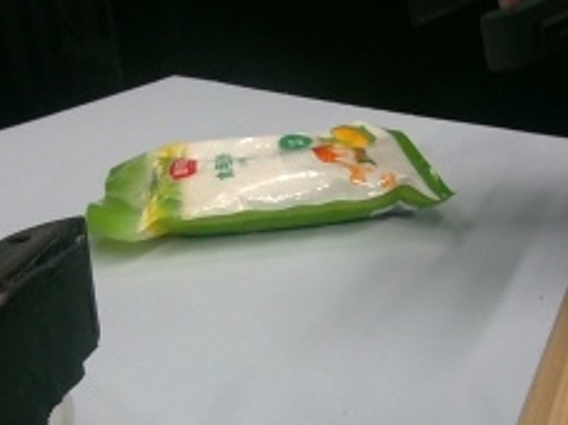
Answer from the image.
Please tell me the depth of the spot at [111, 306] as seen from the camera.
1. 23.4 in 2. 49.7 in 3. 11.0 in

3. 11.0 in

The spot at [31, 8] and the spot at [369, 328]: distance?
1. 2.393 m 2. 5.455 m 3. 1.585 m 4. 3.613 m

1. 2.393 m

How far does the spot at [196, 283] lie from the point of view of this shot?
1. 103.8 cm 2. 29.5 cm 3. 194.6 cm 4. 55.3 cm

2. 29.5 cm

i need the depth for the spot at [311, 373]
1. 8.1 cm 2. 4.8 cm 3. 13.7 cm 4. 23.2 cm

4. 23.2 cm

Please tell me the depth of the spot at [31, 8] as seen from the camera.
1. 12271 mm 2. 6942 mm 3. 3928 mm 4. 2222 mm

4. 2222 mm

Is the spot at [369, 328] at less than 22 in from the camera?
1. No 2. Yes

2. Yes

